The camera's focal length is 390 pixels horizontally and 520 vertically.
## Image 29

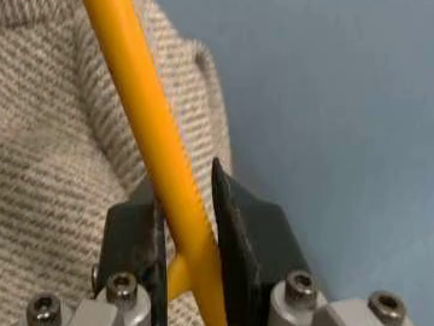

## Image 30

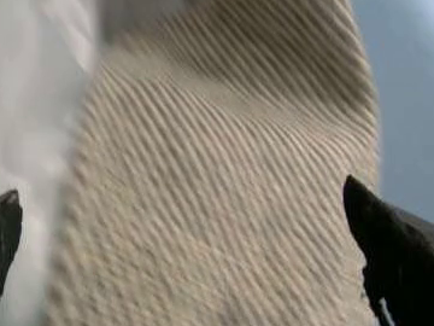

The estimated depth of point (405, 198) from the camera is 43.8cm.
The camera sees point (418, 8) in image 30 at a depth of 45.6cm.
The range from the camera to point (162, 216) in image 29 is 11.4cm.
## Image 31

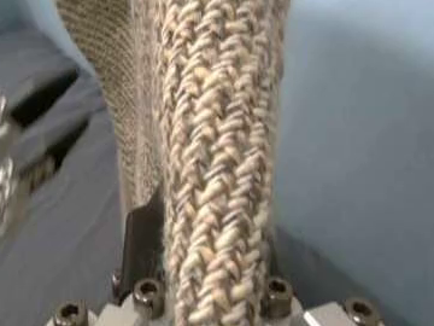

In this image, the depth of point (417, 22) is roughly 59.6cm.
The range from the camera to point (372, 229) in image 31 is 71.5cm.
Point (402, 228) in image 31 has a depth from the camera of 67.6cm.
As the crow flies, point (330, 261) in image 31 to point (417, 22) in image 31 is 36.7cm.
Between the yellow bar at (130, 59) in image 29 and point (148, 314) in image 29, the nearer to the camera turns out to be point (148, 314) in image 29.
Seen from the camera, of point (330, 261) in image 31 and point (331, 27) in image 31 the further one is point (330, 261) in image 31.
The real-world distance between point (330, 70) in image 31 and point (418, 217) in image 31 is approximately 21.5cm.
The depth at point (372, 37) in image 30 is 45.5cm.
